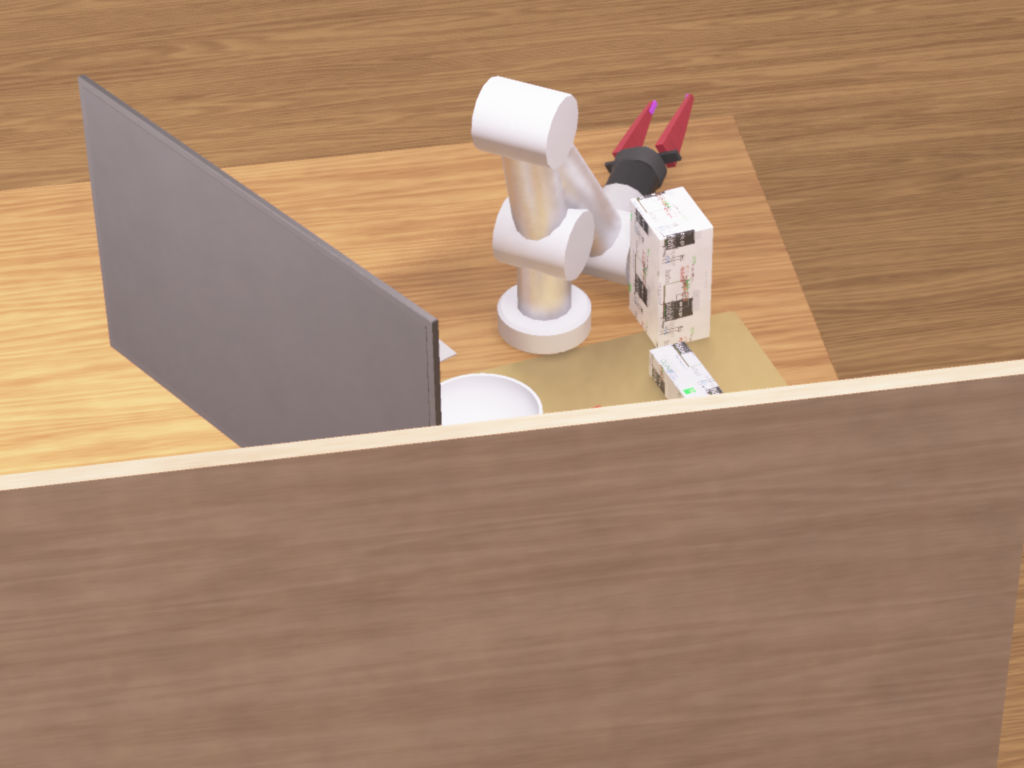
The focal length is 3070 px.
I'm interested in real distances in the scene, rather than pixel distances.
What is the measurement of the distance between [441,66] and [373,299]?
2648 mm

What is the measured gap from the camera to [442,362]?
3.57m

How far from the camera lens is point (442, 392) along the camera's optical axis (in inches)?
136.64

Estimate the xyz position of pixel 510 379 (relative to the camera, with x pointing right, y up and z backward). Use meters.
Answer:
(-0.002, 0.005, -3.472)

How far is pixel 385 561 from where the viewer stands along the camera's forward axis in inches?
109.11

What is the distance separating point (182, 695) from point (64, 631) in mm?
138

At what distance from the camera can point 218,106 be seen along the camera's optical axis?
5.47m

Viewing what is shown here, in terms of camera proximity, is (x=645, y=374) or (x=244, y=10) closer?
(x=645, y=374)

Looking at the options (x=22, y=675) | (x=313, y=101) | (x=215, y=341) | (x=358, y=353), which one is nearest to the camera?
(x=22, y=675)

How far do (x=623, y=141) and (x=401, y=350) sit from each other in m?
0.88

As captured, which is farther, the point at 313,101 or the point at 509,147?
the point at 313,101

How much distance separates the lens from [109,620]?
9.060 feet

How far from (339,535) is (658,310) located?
89.0 cm

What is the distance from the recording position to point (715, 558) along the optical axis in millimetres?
2834

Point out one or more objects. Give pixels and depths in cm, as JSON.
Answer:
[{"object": "box", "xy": [670, 267], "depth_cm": 351.1}]

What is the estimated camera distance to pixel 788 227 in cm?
515.2

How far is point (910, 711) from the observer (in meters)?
3.00

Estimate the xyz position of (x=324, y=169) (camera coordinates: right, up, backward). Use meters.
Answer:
(-0.237, 0.271, -3.881)
